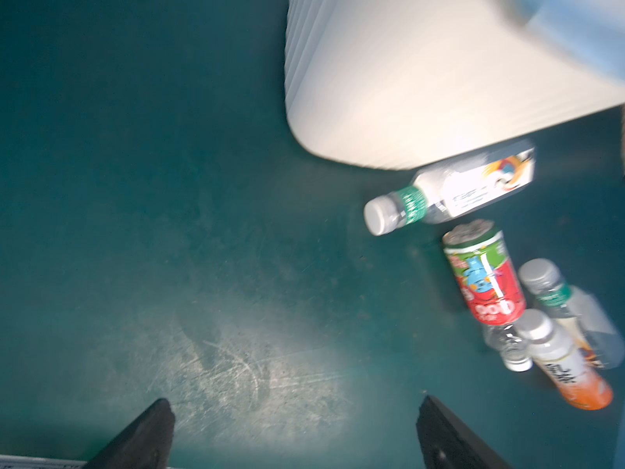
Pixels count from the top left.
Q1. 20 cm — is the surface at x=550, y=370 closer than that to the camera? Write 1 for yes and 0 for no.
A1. 0

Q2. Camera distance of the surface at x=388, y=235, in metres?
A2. approximately 0.346 m

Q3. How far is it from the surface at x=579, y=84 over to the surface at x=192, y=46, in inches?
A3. approximately 11.8 in

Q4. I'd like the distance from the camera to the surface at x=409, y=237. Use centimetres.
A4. approximately 35.8 cm

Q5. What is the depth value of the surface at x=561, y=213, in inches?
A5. approximately 18.3 in

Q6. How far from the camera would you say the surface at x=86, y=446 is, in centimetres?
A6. approximately 23.0 cm

